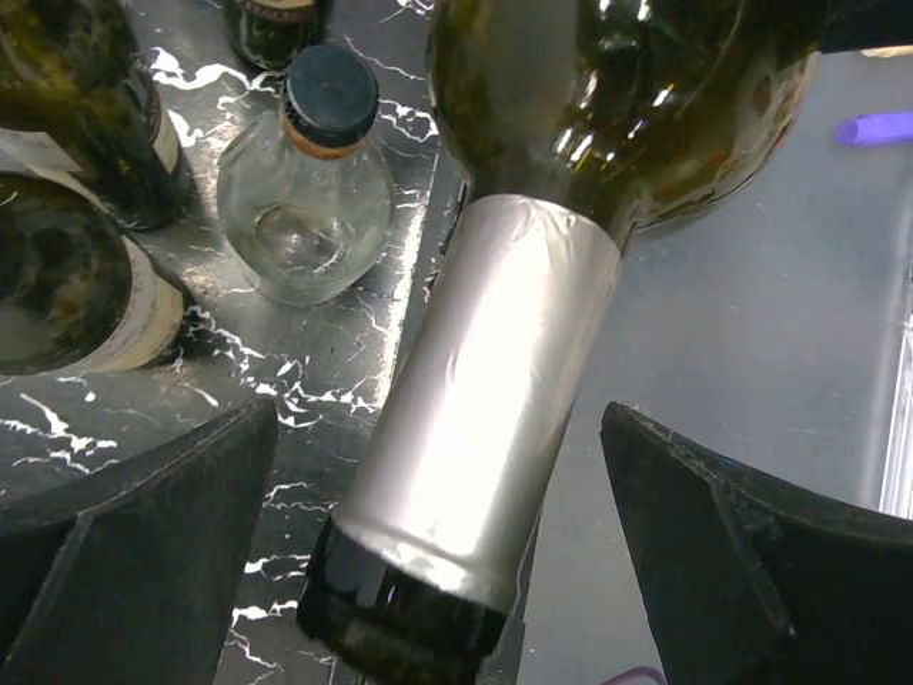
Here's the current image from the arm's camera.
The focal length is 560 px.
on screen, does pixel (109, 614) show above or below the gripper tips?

In the image, pixel (109, 614) is below the gripper tips.

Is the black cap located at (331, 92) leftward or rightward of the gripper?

The black cap located at (331, 92)? left.

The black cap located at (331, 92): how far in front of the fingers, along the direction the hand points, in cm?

8.0 cm along the approach axis.

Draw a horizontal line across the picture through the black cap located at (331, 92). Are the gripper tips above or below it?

The gripper tips appear below the black cap located at (331, 92) in the picture.

